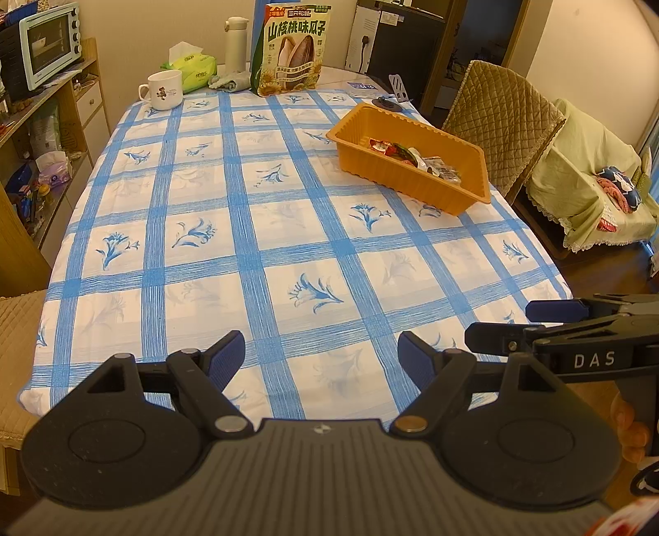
Work out how far the spot at column 499, row 134 is from the spot at column 426, row 402.
A. 111.4 cm
B. 59.5 cm
A
Identify the one closer to the camera: the spot at column 400, row 65 or the spot at column 491, row 123.
A. the spot at column 491, row 123
B. the spot at column 400, row 65
A
Distance of the spot at column 275, row 125 from the lens?
A. 58.0 cm
B. 240.5 cm
C. 93.1 cm
D. 149.7 cm
A
What's the depth to the spot at column 440, row 48?
A. 214.7 cm
B. 373.8 cm
C. 650.9 cm
D. 1133.5 cm
A
Quick check: how far is the spot at column 491, row 123 from the spot at column 400, row 65?
A. 24.0 cm
B. 45.1 cm
B
What's the depth to the spot at column 499, row 134?
A. 139.7 cm
B. 222.2 cm
C. 353.3 cm
D. 87.9 cm
D
